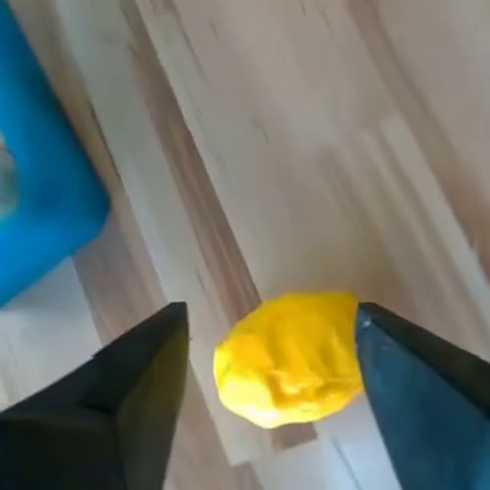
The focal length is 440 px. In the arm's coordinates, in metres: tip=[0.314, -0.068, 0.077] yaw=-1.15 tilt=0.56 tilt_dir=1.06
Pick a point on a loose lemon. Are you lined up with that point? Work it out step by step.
Loose lemon: pixel (290, 357)
Going straight down, the gripper lands at: (313, 315)
Offset right in the picture ≈ -0.006 m
Offset up in the picture ≈ -0.014 m
Picture right, in the arm's axes = (cos(yaw), sin(yaw)) = (cos(-1.15), sin(-1.15)) = (0.408, -0.913)
Picture up, in the arm's axes = (-sin(yaw), cos(yaw)) = (0.913, 0.408)
Move = offset right * picture right + offset up * picture up = -0.006 * (0.408, -0.913) + (-0.014) * (0.913, 0.408) = (-0.015, 0.000) m
Goal = tip + move = (0.314, -0.068) + (-0.015, 0.000) = (0.299, -0.068) m
Length of the move = sqrt((-0.015)^2 + 0.000^2) = 0.015 m
Lined up (within 0.02 m)? 0.015 < 0.02, so yes
